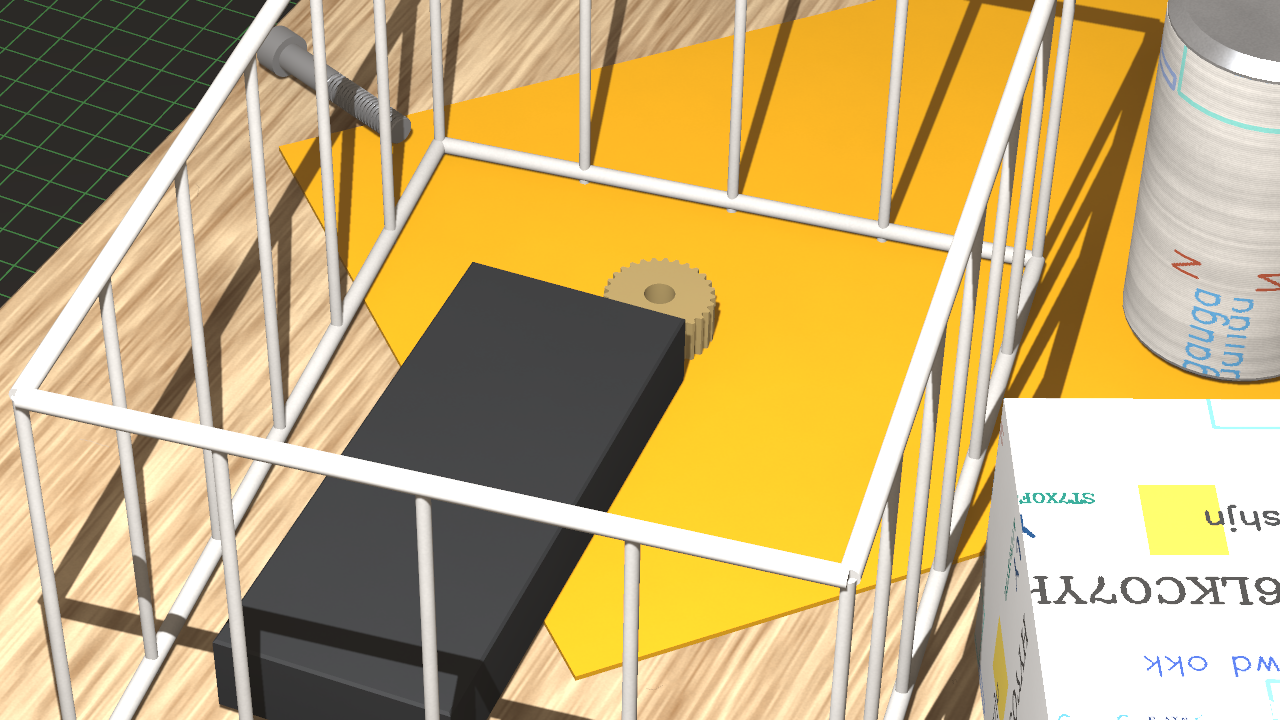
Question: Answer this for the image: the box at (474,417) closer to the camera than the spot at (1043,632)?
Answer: No

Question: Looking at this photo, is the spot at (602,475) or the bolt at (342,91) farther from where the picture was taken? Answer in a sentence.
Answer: That's the bolt at (342,91).

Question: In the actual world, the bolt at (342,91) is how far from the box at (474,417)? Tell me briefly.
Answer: Just about 18.6 centimeters.

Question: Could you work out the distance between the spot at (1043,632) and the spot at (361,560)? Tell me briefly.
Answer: Around 20.6 centimeters.

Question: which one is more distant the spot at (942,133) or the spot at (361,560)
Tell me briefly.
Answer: The spot at (942,133), by depth.

